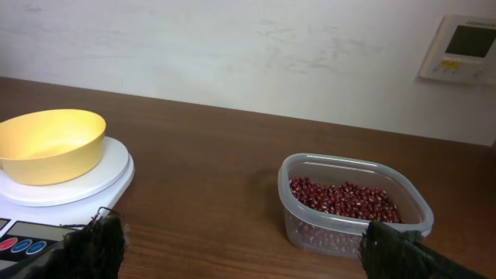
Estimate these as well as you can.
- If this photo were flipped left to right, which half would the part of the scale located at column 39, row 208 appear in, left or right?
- Right
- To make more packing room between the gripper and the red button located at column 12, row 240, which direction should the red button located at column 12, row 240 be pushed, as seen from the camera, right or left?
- Left
